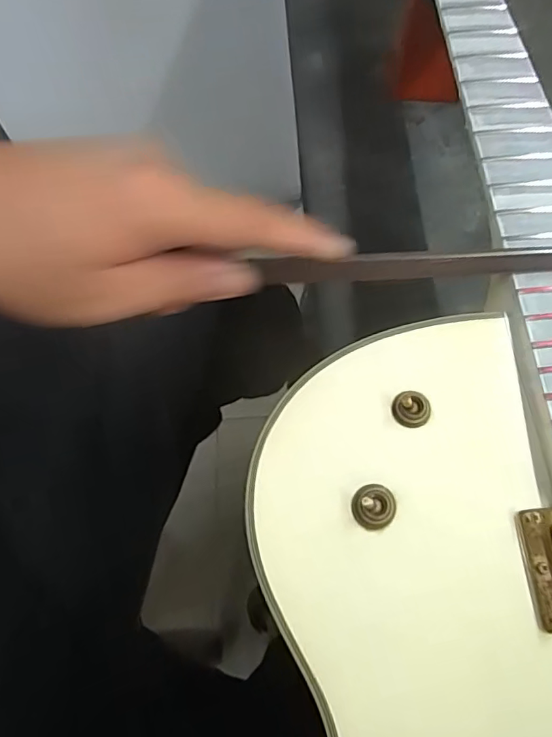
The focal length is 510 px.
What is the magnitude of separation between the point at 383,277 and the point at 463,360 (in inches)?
2.17

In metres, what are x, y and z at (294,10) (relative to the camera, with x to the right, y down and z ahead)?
(0.022, -0.379, 0.527)

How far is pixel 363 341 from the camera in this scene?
0.787 feet

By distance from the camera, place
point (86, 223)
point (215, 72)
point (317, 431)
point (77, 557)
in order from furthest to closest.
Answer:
point (215, 72) > point (77, 557) > point (317, 431) > point (86, 223)

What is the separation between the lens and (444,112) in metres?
0.446

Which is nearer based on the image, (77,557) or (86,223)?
(86,223)

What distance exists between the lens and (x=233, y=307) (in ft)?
1.865

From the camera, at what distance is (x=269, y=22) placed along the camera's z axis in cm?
87.6

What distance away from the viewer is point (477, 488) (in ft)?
0.697

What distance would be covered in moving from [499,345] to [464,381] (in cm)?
2.5

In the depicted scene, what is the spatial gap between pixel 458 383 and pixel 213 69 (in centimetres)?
92.4

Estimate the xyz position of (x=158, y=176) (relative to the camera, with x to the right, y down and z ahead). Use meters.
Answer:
(-0.042, -0.071, 0.193)

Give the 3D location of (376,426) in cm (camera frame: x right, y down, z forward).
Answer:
(4.6, 2.5, 22.5)

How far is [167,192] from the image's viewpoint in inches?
7.66

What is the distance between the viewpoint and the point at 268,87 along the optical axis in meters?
0.935

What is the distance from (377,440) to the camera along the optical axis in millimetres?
223

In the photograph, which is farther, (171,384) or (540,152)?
(171,384)

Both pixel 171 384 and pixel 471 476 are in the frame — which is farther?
pixel 171 384

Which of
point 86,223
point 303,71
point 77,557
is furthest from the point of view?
point 77,557

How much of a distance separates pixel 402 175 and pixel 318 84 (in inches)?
5.13

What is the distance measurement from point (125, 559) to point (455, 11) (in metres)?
0.556

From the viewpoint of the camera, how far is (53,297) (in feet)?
0.683

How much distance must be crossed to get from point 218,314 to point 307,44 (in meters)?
0.286
